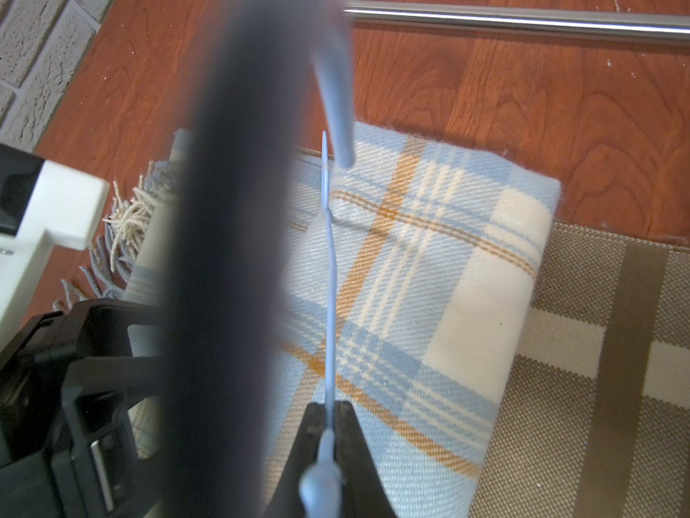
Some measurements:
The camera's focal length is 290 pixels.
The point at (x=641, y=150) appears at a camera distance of 21.9 cm.
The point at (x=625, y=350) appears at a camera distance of 19.6 cm.
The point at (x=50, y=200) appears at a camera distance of 11.3 cm.
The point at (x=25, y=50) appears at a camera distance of 39.2 cm.
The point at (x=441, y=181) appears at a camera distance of 18.6 cm.
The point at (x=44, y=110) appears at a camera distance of 43.0 cm.
